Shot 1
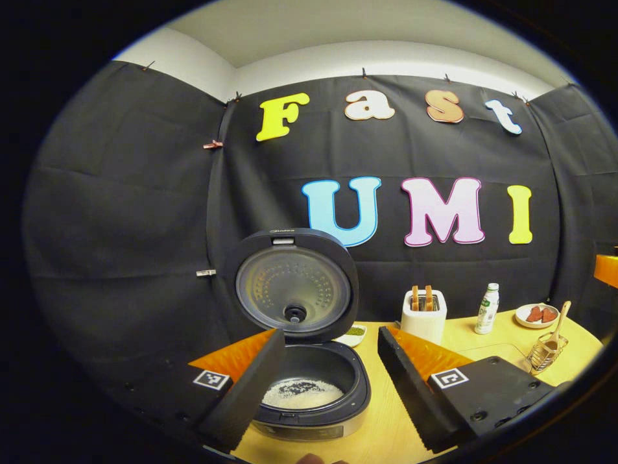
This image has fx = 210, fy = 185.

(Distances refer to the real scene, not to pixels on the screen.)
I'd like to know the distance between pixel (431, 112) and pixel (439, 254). 75.1 centimeters
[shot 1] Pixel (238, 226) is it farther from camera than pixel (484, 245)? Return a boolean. true
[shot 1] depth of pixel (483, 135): 60.9 centimeters
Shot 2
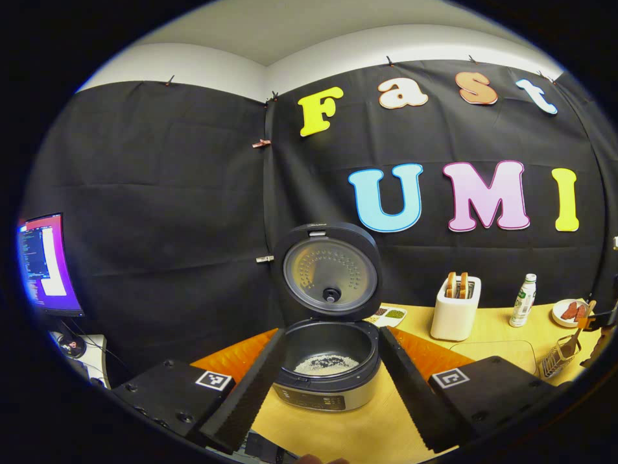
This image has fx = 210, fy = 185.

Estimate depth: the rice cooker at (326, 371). 37.6 centimeters
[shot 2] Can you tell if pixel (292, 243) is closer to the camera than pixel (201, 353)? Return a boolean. true
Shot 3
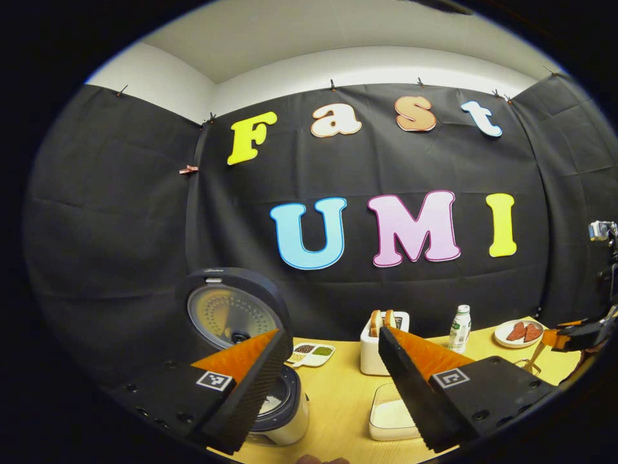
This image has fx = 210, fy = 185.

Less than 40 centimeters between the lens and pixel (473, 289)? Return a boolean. false
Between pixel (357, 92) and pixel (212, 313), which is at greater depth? pixel (357, 92)
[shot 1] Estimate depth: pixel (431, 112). 69.4 centimeters
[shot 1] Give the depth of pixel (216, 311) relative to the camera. 94.0 centimeters
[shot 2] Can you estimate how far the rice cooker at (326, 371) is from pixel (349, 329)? 13.0 centimeters
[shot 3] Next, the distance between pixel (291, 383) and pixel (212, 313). 22.5 centimeters
